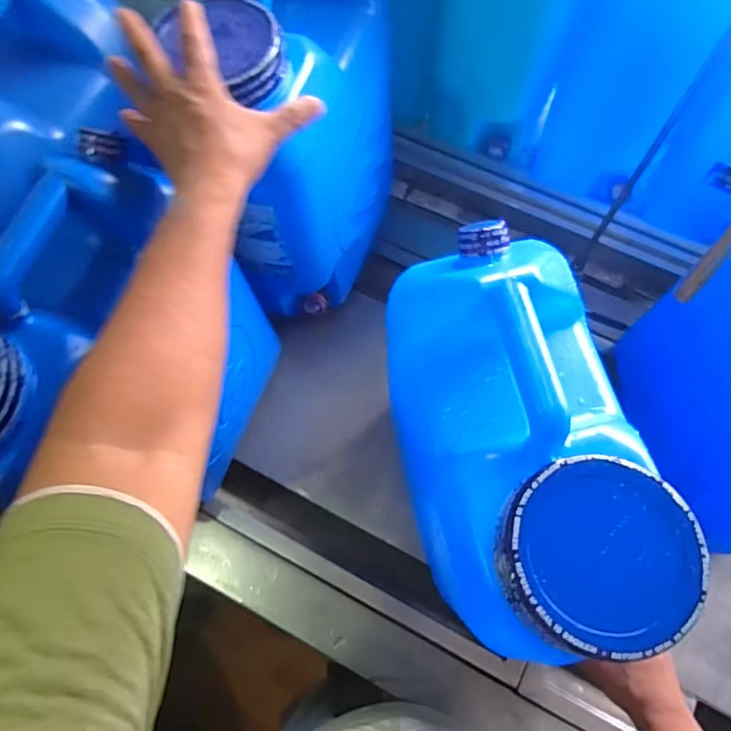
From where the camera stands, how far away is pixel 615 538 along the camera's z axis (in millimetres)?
301

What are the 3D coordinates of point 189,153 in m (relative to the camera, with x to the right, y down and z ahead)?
(-0.133, -0.160, 0.399)

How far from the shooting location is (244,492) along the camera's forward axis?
0.766 meters

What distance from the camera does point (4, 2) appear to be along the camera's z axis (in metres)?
0.502

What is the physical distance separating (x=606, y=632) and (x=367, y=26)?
2.049ft

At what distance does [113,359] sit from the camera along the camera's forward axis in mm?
312

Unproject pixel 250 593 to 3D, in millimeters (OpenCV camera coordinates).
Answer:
(-158, 313, 690)

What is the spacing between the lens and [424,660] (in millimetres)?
653

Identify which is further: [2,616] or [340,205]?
[340,205]

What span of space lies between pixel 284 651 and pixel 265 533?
0.712 metres

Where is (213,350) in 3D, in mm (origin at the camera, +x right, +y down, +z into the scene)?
(-104, -9, 354)

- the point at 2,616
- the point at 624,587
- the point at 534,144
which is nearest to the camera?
the point at 2,616

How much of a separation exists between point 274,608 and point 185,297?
1.656 feet

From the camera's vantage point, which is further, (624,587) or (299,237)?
(299,237)

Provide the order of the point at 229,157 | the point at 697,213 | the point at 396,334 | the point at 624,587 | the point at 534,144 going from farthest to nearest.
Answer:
1. the point at 534,144
2. the point at 697,213
3. the point at 396,334
4. the point at 229,157
5. the point at 624,587

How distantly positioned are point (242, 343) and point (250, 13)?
327 mm

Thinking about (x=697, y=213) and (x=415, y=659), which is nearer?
(x=415, y=659)

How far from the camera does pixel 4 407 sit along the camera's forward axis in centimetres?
37.1

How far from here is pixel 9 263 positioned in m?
0.401

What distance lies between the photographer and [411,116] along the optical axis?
926 mm

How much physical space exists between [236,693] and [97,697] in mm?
1241

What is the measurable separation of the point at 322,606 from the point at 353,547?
0.285 feet

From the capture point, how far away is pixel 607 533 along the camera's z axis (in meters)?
0.303
